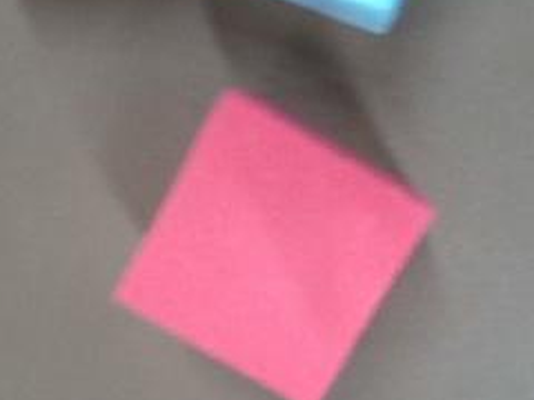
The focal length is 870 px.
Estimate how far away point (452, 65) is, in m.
0.26
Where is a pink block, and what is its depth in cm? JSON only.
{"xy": [277, 245], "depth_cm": 21.8}
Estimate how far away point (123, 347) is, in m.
0.29
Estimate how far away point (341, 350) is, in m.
0.22
